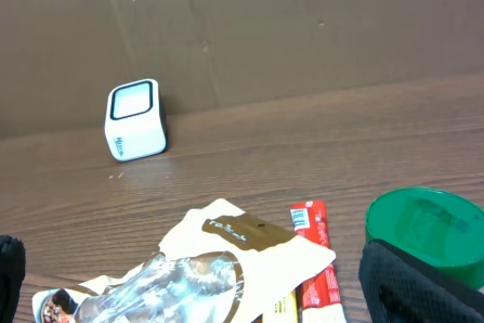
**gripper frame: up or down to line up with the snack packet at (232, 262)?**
down

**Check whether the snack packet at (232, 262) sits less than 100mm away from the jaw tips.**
no

